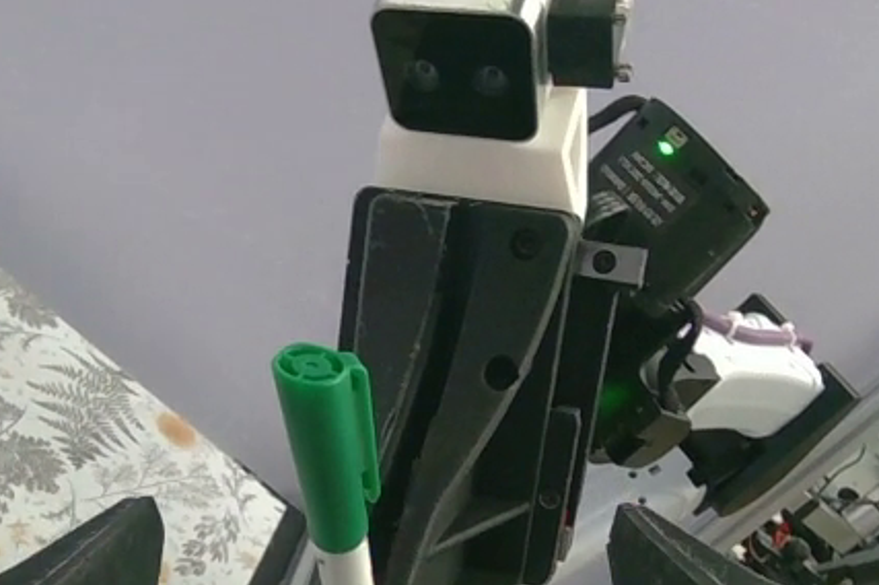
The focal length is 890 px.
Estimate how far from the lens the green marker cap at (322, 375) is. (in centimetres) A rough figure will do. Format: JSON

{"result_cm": 14}

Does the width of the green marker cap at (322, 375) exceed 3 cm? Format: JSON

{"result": false}

